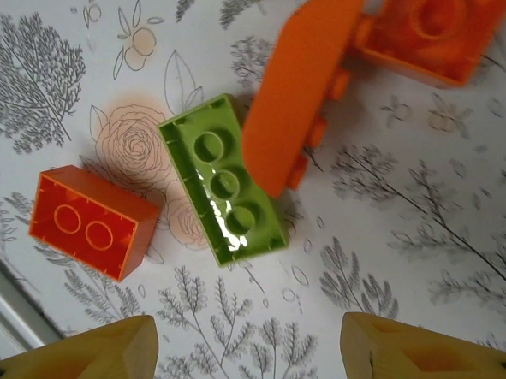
Counting the orange lego brick at <86, 217> and the long lime green brick at <241, 220>, how many lie further left in the image than the long lime green brick at <241, 220>: one or none?
one
In the camera image, is it false that the orange lego brick at <86, 217> isn't on the long lime green brick at <241, 220>'s right?
no
